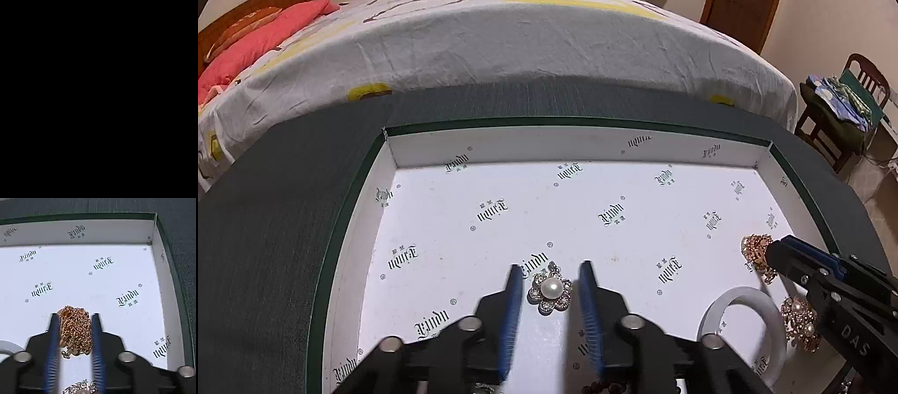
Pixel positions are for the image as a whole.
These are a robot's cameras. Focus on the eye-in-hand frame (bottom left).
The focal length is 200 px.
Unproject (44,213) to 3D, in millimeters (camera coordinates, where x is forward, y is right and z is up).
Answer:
(270, -80, 125)

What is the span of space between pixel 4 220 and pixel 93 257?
0.334ft

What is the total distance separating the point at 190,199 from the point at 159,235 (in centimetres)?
19.0

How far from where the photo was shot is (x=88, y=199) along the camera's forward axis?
28.8 cm

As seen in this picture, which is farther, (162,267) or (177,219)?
(177,219)

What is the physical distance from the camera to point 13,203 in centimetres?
30.5

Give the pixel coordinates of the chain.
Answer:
(75, 329)

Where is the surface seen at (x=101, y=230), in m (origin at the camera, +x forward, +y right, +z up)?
(0.180, 0.004, 0.062)

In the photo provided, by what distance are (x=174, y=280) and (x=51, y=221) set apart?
12.4 centimetres

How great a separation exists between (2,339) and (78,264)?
95mm

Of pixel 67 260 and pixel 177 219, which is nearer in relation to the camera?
pixel 67 260

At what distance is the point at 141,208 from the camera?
0.853 ft

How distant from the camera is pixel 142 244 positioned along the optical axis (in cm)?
18.7

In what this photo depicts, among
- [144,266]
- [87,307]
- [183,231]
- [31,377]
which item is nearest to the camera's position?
[31,377]

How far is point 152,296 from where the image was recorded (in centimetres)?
15.4

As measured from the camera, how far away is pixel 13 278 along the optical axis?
0.173 meters

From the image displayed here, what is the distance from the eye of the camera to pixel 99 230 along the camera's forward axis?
0.591 feet

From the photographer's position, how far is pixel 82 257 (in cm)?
18.2
